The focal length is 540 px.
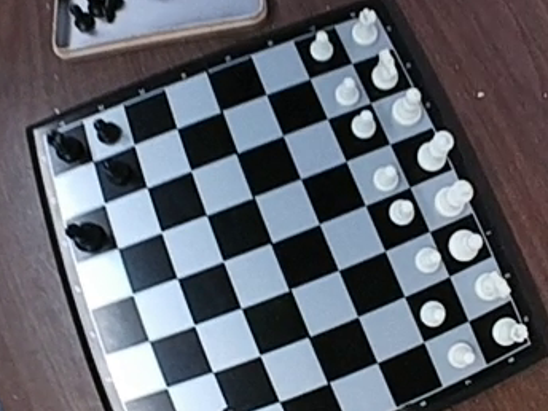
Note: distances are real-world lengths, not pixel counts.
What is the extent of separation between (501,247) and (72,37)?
352mm

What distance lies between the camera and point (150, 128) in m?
0.359

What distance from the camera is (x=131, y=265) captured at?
34.1 cm

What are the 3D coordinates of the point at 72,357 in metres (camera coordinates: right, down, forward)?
(-0.139, 0.107, 0.349)

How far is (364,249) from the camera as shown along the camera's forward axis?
1.099ft

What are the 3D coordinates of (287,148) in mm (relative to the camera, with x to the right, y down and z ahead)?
(9, -37, 350)

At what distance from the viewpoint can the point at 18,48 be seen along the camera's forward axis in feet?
1.306

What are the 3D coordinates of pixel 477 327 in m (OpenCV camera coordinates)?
(0.126, 0.079, 0.321)

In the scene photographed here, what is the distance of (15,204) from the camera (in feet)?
1.221

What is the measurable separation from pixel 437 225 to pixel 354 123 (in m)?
0.085

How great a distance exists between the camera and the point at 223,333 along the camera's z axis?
33.0 cm

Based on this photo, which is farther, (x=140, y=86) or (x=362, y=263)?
(x=140, y=86)

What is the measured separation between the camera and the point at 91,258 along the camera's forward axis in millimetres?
344

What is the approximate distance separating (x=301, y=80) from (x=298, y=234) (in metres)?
0.105

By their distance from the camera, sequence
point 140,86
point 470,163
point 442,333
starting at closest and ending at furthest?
point 442,333 < point 470,163 < point 140,86

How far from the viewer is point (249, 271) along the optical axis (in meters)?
0.337

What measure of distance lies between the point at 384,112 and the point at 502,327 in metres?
0.161

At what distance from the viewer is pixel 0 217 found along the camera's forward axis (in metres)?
0.371

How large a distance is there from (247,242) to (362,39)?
160 millimetres

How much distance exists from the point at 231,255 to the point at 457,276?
0.143 meters

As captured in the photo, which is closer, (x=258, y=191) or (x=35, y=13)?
(x=258, y=191)

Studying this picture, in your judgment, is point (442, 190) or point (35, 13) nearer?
point (442, 190)

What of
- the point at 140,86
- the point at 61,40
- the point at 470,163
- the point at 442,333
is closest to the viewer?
the point at 442,333
